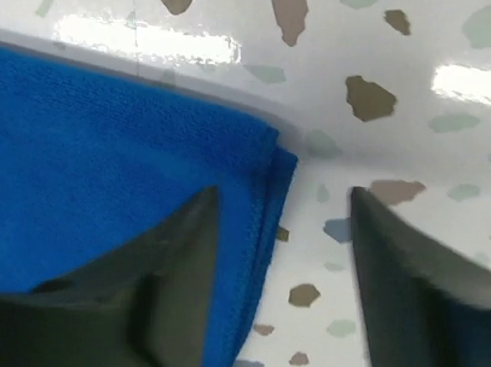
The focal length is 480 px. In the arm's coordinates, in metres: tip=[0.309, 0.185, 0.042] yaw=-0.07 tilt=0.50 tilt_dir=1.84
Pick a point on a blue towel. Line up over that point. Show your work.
Blue towel: at (34, 163)
Spot straight below the gripper: (297, 161)
Gap right in the image ≈ -0.107 m
Gap up in the image ≈ -0.008 m
Image right, in the arm's axes = (cos(yaw), sin(yaw)) = (cos(-0.07), sin(-0.07)) = (0.998, -0.070)
Image up, in the arm's axes = (-sin(yaw), cos(yaw)) = (0.070, 0.998)
Move = gap right · image right + gap up · image up = -0.107 · (0.998, -0.070) + (-0.008) · (0.070, 0.998) = (-0.107, 0.000) m
Target = tip + move = (0.309, 0.185) + (-0.107, 0.000) = (0.202, 0.185) m
Distance to move = √((-0.107)² + 0.000²) = 0.107 m
Already lined up (within 0.02 m)? 0.107 ≥ 0.02, so no
